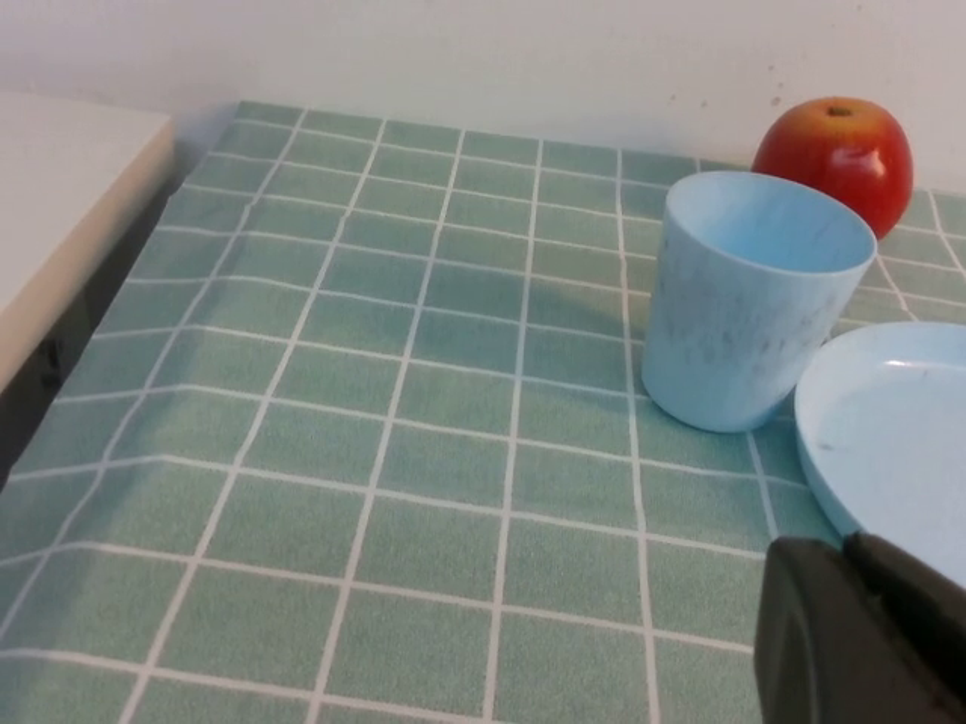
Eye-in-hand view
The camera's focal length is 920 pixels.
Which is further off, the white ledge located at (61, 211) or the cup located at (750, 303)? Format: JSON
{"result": "white ledge"}
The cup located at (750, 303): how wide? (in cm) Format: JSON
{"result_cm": 7.0}
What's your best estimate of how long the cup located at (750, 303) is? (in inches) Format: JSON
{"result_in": 4.2}
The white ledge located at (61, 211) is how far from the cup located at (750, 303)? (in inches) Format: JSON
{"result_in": 13.2}
